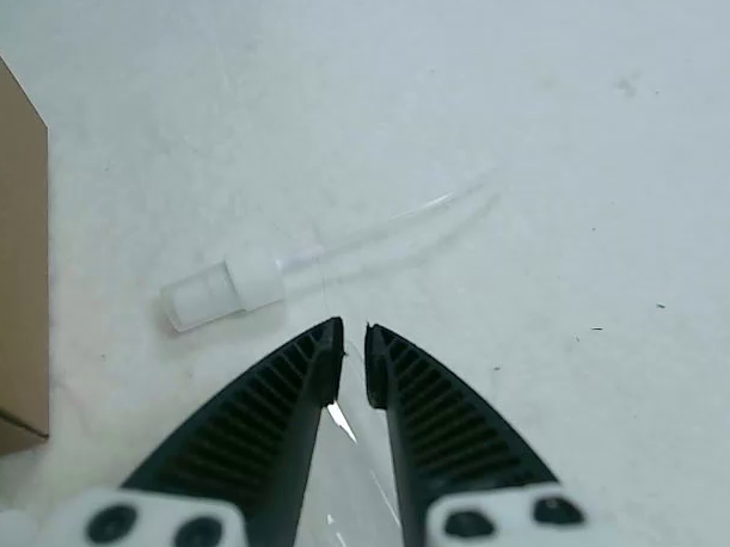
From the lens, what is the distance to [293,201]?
0.228m

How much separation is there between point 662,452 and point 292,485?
0.418ft

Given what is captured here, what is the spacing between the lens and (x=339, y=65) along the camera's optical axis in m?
0.277

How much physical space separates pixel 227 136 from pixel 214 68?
2.04 inches

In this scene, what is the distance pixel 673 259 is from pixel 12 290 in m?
0.233

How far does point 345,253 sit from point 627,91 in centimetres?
16.4

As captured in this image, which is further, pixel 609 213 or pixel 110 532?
pixel 609 213

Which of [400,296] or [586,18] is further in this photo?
[586,18]

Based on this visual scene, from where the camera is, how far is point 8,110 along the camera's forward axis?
8.29 inches

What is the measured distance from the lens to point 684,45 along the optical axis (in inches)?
10.90

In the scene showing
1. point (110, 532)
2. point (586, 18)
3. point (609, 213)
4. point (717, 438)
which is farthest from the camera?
point (586, 18)

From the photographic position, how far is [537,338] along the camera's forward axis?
189mm

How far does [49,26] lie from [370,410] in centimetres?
28.5

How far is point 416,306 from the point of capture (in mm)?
198

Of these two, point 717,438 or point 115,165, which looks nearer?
point 717,438

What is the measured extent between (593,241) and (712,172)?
0.228 feet

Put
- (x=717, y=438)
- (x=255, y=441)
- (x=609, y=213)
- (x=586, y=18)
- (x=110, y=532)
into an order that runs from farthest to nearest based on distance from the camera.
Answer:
(x=586, y=18), (x=609, y=213), (x=717, y=438), (x=255, y=441), (x=110, y=532)

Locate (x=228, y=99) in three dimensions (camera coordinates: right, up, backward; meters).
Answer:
(-0.066, 0.085, -0.265)

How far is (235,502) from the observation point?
0.081m

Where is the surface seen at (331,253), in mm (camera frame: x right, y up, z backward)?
(-13, 8, -213)

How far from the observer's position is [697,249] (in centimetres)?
20.8

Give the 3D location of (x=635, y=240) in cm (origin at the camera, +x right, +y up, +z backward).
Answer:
(10.7, 1.3, -21.1)

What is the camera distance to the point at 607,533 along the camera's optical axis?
0.071 metres
